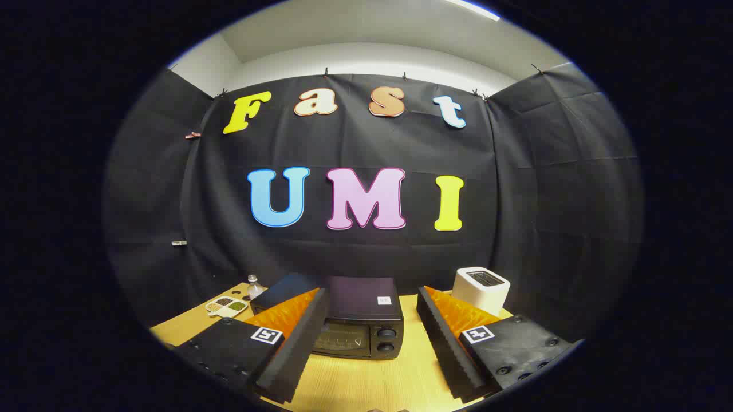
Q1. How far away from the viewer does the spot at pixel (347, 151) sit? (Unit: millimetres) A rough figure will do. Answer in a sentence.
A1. Looking through the camera, the spot at pixel (347, 151) is about 847 millimetres away.

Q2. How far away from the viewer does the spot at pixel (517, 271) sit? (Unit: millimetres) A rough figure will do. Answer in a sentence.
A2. Looking through the camera, the spot at pixel (517, 271) is about 785 millimetres away.

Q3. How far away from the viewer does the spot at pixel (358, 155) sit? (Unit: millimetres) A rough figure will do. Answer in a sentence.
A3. Looking through the camera, the spot at pixel (358, 155) is about 854 millimetres away.

